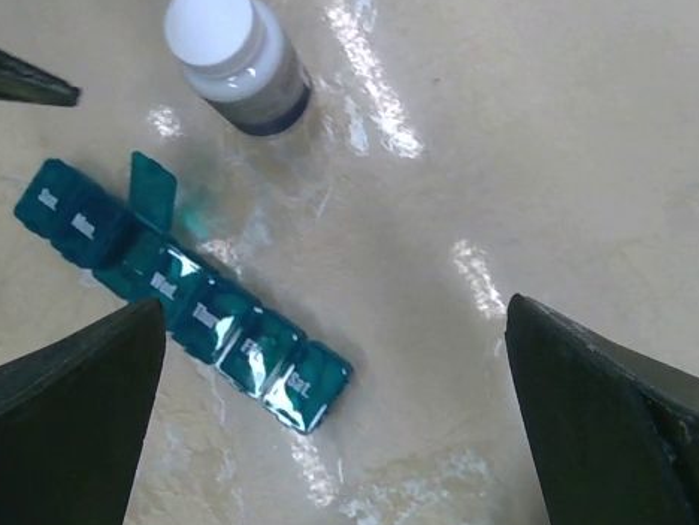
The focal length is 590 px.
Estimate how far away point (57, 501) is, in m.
0.09
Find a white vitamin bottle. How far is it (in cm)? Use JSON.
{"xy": [229, 42], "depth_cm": 23.6}
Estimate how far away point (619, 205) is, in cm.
28.5
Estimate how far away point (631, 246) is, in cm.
28.2
